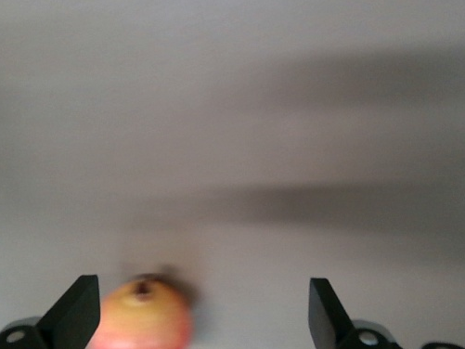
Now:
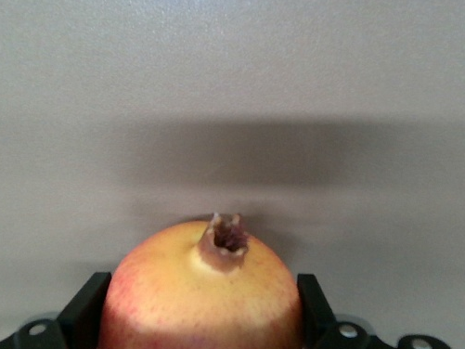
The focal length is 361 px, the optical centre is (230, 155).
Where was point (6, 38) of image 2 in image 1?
[24, 204]
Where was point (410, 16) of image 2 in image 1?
[203, 196]
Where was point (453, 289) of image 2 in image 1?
[262, 325]
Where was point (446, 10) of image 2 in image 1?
[221, 193]
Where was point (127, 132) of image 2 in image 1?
[84, 245]
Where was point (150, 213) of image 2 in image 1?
[103, 281]
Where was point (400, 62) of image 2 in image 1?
[204, 217]
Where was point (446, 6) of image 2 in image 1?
[220, 191]
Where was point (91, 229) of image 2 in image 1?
hidden
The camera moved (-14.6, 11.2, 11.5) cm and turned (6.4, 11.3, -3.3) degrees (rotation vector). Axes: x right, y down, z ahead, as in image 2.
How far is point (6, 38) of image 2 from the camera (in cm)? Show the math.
Match in image 1: (24, 204)
Lens distortion: small
Corrected for the turn = (24, 204) rotated by (-6.4, -11.3, 3.3) degrees = (-95, 240)
Shift in y = 240 − 38 = 202 px
Pixels from centre = 240 − 155 = 85 px
Depth = (focal length × move down − pixels from centre × move ahead) / shift = (361 × 11.2 − 85 × 11.5) / 202 = (4043.2 − 977.5) / 202 = 3065.7 / 202 = 15.2 cm
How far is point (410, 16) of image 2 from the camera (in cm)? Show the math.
Match in image 1: (203, 196)
Lens distortion: small
Corrected for the turn = (203, 196) rotated by (-6.4, -11.3, 3.3) degrees = (124, 236)
Shift in x = 124 − 410 = -286 px
Pixels from centre = 124 − 230 = -106 px
Depth = (focal length × move right − pixels from centre × move ahead) / shift = (361 × (-14.6) − (-106) × 11.5) / (-286) = (-5270.6 − (-1219)) / (-286) = -4051.6 / (-286) = 14.2 cm
